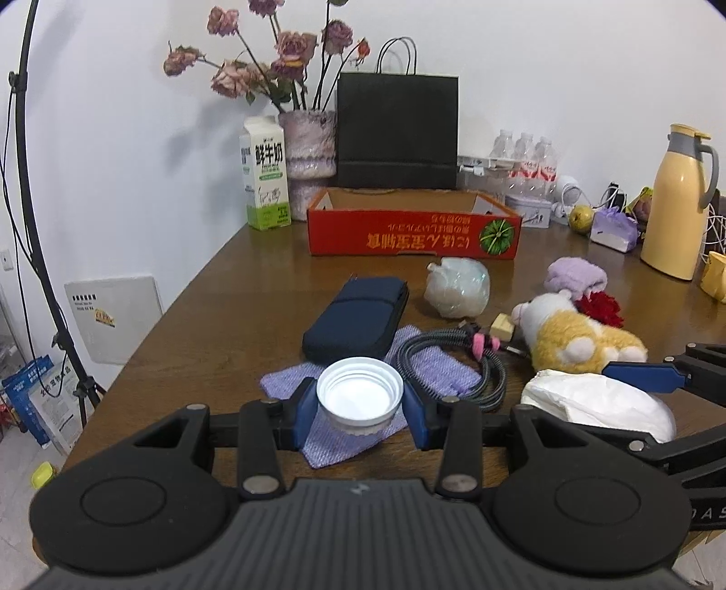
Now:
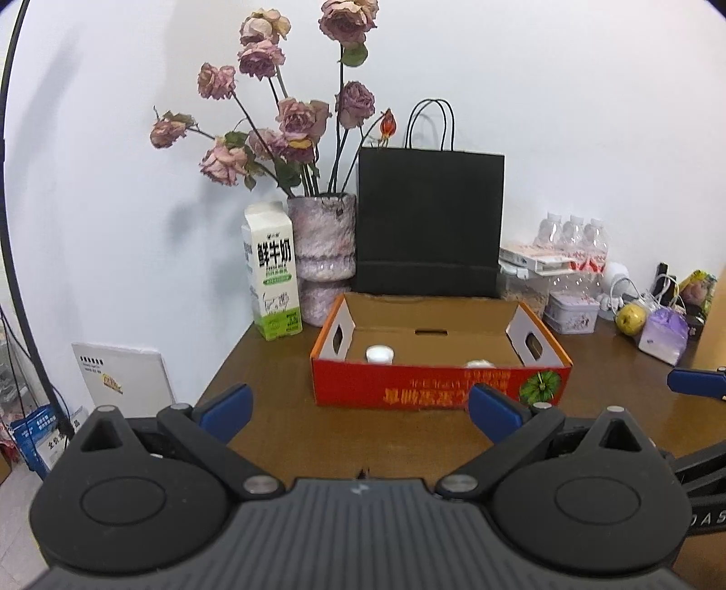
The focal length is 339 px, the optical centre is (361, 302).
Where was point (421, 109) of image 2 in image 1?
[388, 45]
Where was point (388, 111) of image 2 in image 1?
[363, 40]
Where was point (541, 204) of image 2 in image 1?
[494, 124]
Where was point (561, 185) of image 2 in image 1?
[512, 109]
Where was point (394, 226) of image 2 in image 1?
[369, 133]
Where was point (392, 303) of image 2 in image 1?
[369, 195]
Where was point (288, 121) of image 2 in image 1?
[285, 47]
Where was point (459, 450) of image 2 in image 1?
hidden
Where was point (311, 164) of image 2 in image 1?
[301, 82]
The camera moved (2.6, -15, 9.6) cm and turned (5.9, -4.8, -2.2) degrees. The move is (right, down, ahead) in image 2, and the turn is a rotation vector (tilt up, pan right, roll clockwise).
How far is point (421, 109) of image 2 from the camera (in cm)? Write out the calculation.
In image 1: (388, 45)
Lens distortion: too large to triangulate
Depth by eye ~ 58.0 cm
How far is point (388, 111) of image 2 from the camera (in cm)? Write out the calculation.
In image 1: (363, 40)
Lens distortion: too large to triangulate
Depth by eye ~ 41.0 cm
